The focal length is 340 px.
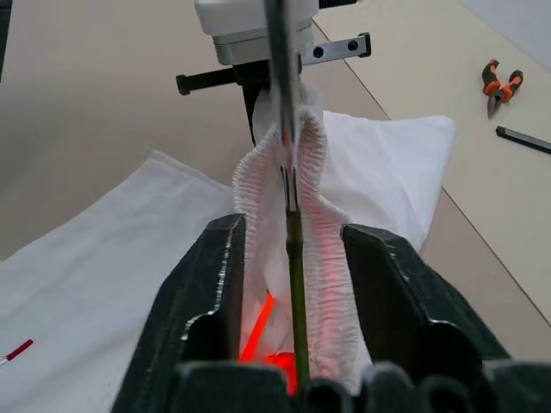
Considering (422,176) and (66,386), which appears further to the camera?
(422,176)

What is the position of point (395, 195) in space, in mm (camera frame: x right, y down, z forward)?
(106, -8, 287)

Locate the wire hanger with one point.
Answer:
(294, 257)

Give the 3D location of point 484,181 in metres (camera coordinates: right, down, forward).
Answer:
(0.226, -0.025, 0.354)

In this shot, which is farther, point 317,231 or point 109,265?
point 109,265

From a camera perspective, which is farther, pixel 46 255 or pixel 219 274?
pixel 46 255

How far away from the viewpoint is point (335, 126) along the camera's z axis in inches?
12.89

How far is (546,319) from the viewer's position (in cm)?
27.0

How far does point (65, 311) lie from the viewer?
22.8 centimetres

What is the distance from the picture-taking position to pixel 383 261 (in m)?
0.07

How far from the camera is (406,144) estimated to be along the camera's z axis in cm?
32.6

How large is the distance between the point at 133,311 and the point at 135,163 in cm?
13.0

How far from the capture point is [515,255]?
0.983 ft

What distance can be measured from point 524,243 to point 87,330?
0.37 metres

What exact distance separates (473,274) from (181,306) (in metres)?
0.30

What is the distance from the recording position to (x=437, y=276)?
0.222ft

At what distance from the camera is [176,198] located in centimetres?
28.6

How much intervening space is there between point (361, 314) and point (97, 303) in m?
0.21
